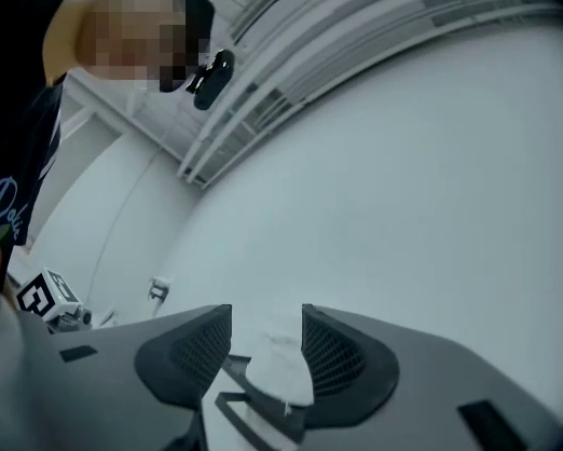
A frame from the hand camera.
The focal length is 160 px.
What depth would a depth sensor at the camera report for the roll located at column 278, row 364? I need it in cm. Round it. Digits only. 16
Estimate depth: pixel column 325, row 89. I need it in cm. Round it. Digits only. 93
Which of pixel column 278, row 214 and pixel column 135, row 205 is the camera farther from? pixel column 135, row 205
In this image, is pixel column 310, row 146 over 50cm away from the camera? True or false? True.
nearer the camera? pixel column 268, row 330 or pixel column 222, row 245 pixel column 268, row 330
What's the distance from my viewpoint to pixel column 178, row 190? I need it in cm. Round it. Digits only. 206
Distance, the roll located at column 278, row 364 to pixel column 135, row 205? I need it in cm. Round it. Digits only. 236
